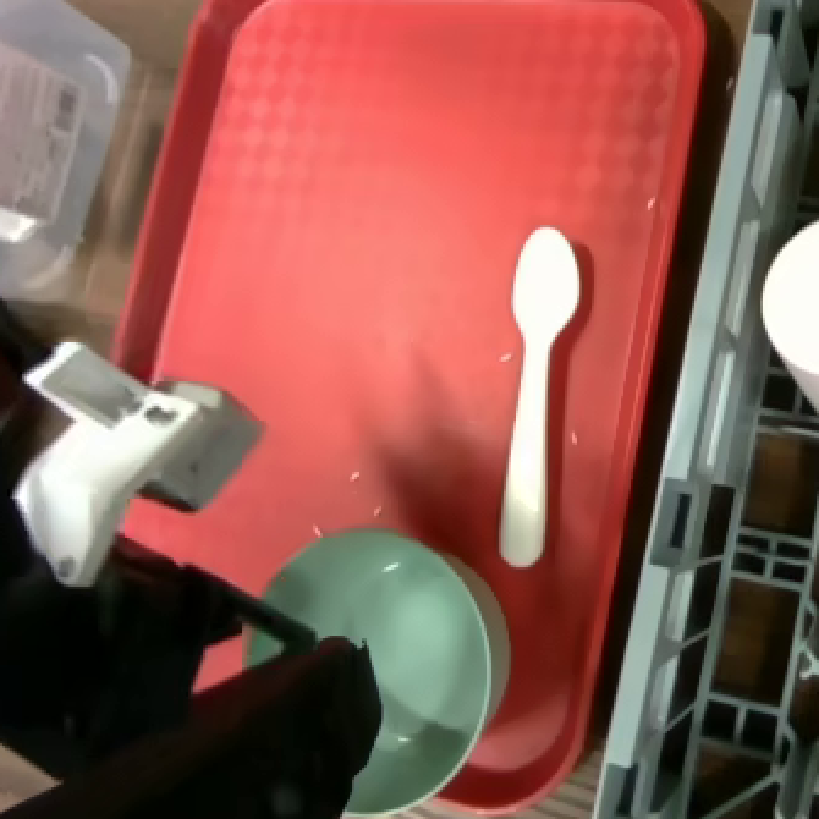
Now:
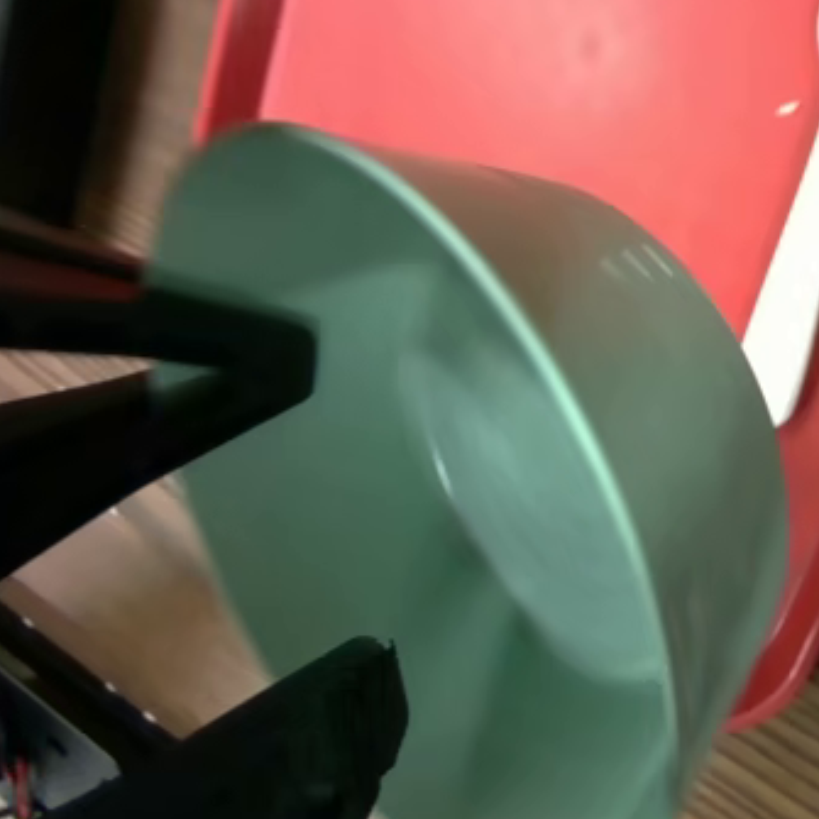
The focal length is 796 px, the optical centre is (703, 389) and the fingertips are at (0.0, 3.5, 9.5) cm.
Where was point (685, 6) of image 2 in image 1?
[433, 308]
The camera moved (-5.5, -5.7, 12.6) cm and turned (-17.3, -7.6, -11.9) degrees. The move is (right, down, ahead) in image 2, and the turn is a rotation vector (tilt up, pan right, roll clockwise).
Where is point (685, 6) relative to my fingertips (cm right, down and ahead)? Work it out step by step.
Same point in image 1: (433, 308)
Lens distortion: small
With the camera's turn undone = (433, 308) rotated by (17.3, 7.6, 11.9) degrees = (577, 10)
Shift in x = 577 - 685 = -108 px
Pixels from centre = 577 - 703 = -126 px
Depth = (focal length · move right - pixels from centre · move ahead) / shift = (796 · (-5.5) - (-126) · 12.6) / (-108) = (-4378 - (-1587.6)) / (-108) = -2790.4 / (-108) = 25.8 cm
Right of the camera = (x - centre x) · depth / focal length = (685 - 703) · 25.8 / 796 = -0.6 cm
Down from the camera = (y - centre y) · depth / focal length = (6 - 389) · 25.8 / 796 = -12.4 cm
Offset = (right, down, depth) - fingertips = (-0.6, -12.4, 25.8) - (0.0, 3.5, 9.5) = (-0.6, -15.9, 16.3) cm
Would the fingertips close on that exact spot? no
